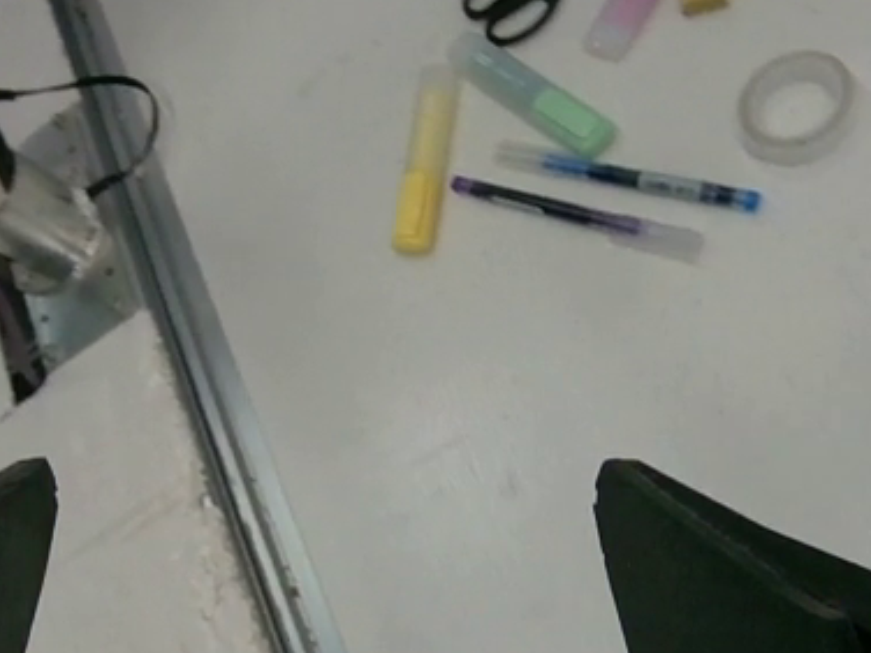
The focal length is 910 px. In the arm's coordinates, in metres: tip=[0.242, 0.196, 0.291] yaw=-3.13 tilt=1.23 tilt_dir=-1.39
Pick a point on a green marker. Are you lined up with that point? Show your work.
Green marker: pixel (485, 63)
Where the gripper would land if lowered straight down: (631, 604)
Gap right in the image ≈ -0.044 m
Gap up in the image ≈ 0.303 m
Image right, in the arm's axes = (cos(yaw), sin(yaw)) = (cos(-3.13), sin(-3.13)) = (-1.000, -0.012)
Image up, in the arm's axes = (-sin(yaw), cos(yaw)) = (0.012, -1.000)
Move = gap right × image right + gap up × image up = -0.044 × (-1.000, -0.012) + 0.303 × (0.012, -1.000) = (0.048, -0.302) m
Goal = tip + move = (0.242, 0.196) + (0.048, -0.302) = (0.290, -0.106) m
Distance to move = √(0.048² + (-0.302)²) = 0.306 m
Lined up (within 0.02 m)? 0.306 ≥ 0.02, so no
